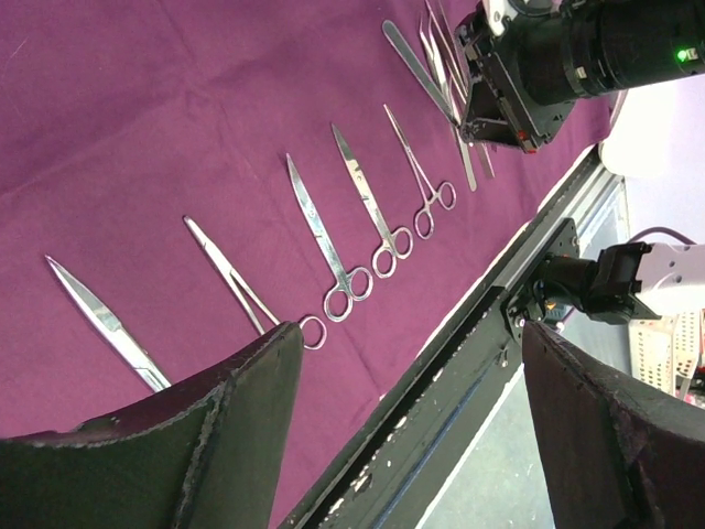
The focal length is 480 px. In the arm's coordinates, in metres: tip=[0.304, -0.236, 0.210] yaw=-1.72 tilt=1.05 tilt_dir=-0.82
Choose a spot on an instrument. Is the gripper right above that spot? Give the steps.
Instrument: at (228, 272)
Spot straight below the gripper: (170, 269)
Gap right in the image ≈ 0.035 m
Gap up in the image ≈ -0.005 m
Image right, in the arm's axes = (cos(yaw), sin(yaw)) = (cos(-1.72), sin(-1.72)) = (-0.149, -0.989)
Image up, in the arm's axes = (-sin(yaw), cos(yaw)) = (0.989, -0.149)
Move = gap right × image right + gap up × image up = 0.035 × (-0.149, -0.989) + (-0.005) × (0.989, -0.149) = (-0.010, -0.034) m
Target = tip + move = (0.304, -0.236) + (-0.010, -0.034) = (0.294, -0.270) m
Distance to move = √((-0.010)² + (-0.034)²) = 0.035 m
Lined up (within 0.02 m)? 0.035 ≥ 0.02, so no
